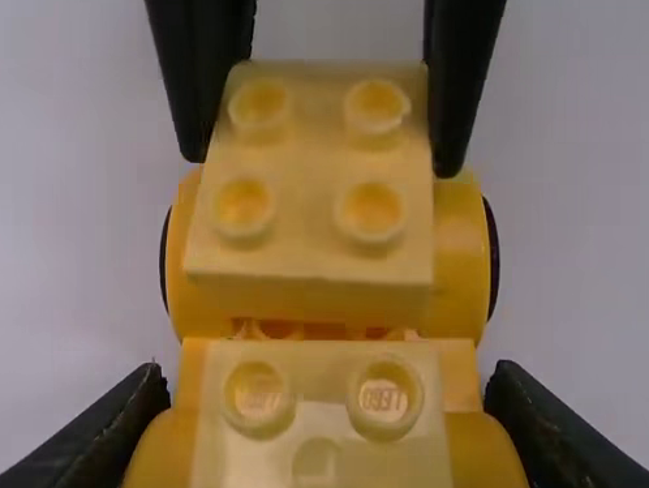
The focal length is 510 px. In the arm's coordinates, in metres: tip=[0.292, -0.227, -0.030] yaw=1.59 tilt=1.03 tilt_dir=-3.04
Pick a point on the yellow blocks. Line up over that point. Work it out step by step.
Yellow blocks: pixel (309, 244)
Where the gripper would land: (317, 394)
Error right in the picture ~ 0.005 m
Error up in the picture ~ 0.010 m
Picture right, in the arm's axes = (cos(yaw), sin(yaw)) = (cos(1.59), sin(1.59)) = (-0.019, 1.000)
Picture up, in the arm's axes = (-sin(yaw), cos(yaw)) = (-1.000, -0.019)
Move = error right * picture right + error up * picture up = 0.005 * (-0.019, 1.000) + 0.010 * (-1.000, -0.019) = (-0.010, 0.005) m
Goal = tip + move = (0.292, -0.227) + (-0.010, 0.005) = (0.282, -0.222) m
Distance to move = sqrt((-0.010)**2 + 0.005**2) = 0.011 m
Lined up before the move (within 0.02 m)? 0.011 < 0.02, so yes
